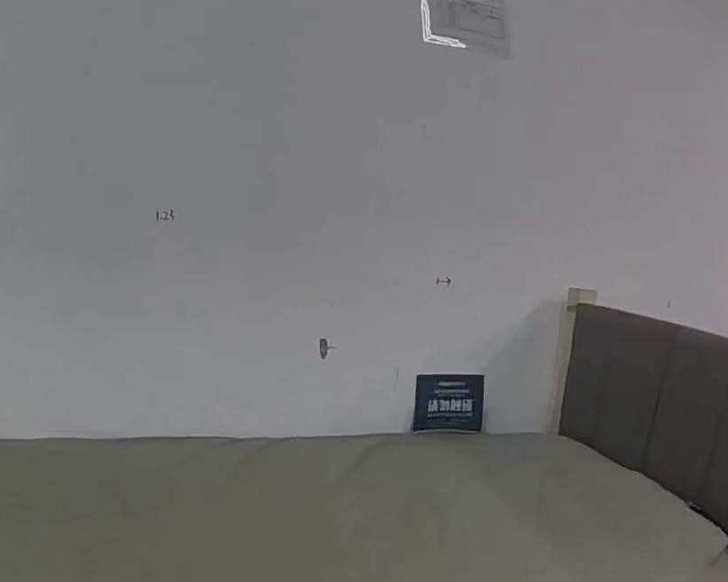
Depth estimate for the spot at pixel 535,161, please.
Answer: The spot at pixel 535,161 is at a depth of 47.3 in.
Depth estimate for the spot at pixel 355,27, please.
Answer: The spot at pixel 355,27 is at a depth of 42.1 in.
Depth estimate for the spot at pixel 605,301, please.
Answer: The spot at pixel 605,301 is at a depth of 50.5 in.
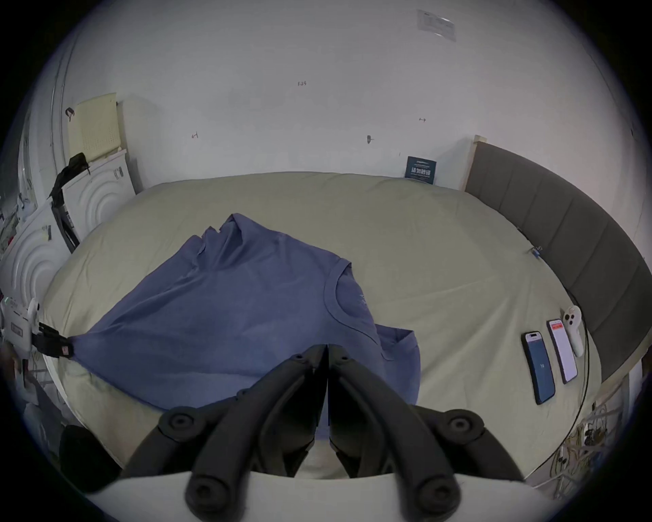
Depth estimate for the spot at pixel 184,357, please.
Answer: The spot at pixel 184,357 is at a depth of 7.8 in.
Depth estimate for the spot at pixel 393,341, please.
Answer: The spot at pixel 393,341 is at a depth of 9.0 in.
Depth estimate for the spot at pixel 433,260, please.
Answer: The spot at pixel 433,260 is at a depth of 14.8 in.
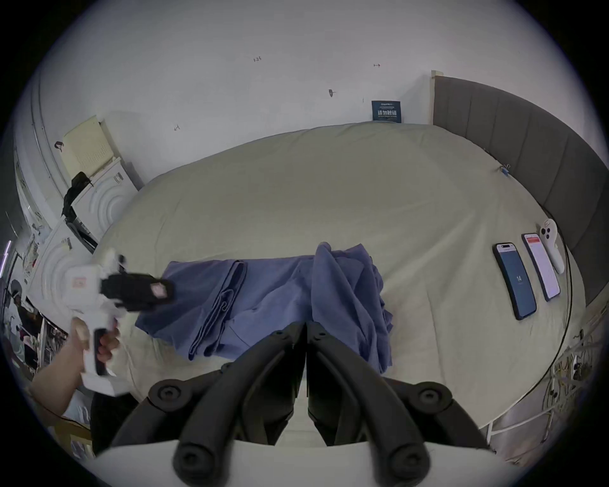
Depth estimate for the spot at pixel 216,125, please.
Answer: The spot at pixel 216,125 is at a depth of 33.4 in.
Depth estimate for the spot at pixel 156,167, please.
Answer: The spot at pixel 156,167 is at a depth of 39.6 in.
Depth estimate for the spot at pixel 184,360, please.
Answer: The spot at pixel 184,360 is at a depth of 7.9 in.
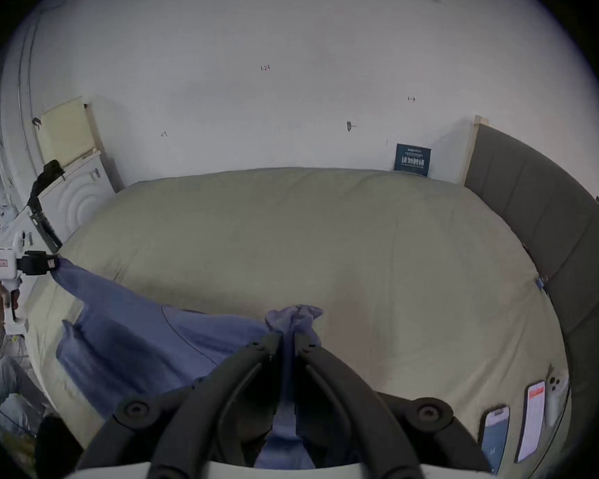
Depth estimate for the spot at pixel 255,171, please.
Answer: The spot at pixel 255,171 is at a depth of 33.0 in.
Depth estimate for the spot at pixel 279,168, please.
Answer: The spot at pixel 279,168 is at a depth of 33.4 in.
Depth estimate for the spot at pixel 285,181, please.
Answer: The spot at pixel 285,181 is at a depth of 28.4 in.
